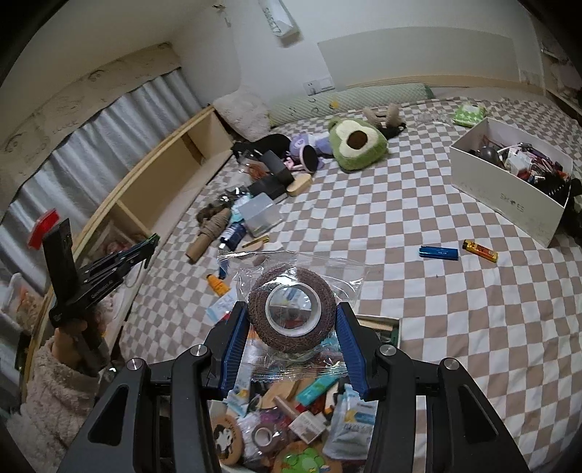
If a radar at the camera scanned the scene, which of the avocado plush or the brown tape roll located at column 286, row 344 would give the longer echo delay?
The avocado plush
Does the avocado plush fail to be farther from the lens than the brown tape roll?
No
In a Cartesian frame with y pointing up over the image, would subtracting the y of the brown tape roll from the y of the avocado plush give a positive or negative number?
Positive
